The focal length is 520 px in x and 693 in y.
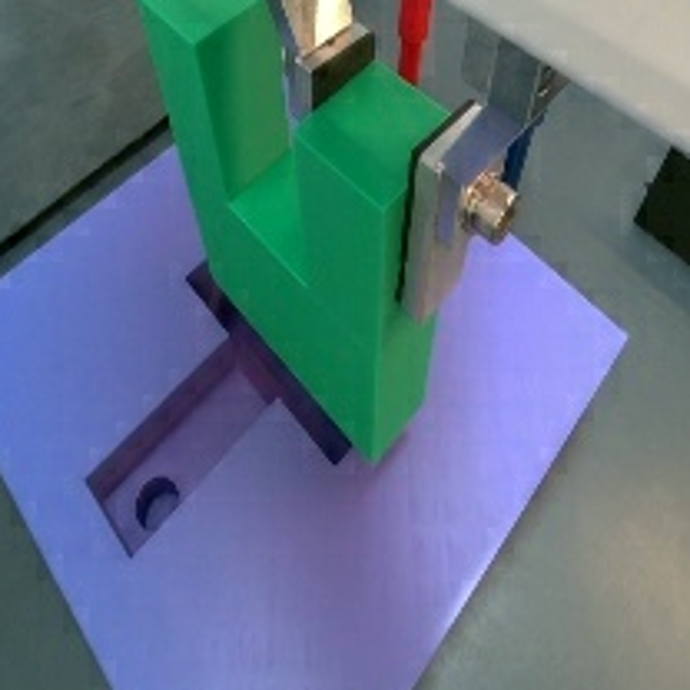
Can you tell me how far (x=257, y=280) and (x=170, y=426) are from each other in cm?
7.7

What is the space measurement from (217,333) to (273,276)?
67 mm

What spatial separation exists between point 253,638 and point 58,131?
280 mm

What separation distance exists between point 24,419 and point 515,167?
29.5cm

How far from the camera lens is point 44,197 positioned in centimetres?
33.2

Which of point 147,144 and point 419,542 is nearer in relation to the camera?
point 419,542

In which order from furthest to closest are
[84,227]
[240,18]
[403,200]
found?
1. [84,227]
2. [240,18]
3. [403,200]

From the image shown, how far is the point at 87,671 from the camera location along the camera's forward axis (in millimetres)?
227

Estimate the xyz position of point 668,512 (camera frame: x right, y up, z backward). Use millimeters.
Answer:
(165, -64, -262)

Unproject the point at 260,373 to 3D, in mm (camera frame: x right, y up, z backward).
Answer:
(-41, -10, -255)

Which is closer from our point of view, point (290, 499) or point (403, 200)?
point (403, 200)

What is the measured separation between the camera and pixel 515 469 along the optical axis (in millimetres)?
213

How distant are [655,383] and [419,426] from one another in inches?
6.39

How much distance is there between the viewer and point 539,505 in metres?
0.263

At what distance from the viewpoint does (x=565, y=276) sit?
325mm

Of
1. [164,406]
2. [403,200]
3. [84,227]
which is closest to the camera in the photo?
[403,200]

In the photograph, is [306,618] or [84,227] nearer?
[306,618]

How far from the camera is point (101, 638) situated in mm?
184

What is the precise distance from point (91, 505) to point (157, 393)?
0.043 metres

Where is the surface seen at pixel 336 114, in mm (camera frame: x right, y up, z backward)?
(-2, 44, -132)

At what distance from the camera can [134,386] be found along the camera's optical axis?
8.94 inches

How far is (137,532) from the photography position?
220 millimetres

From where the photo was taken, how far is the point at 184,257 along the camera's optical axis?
0.844ft
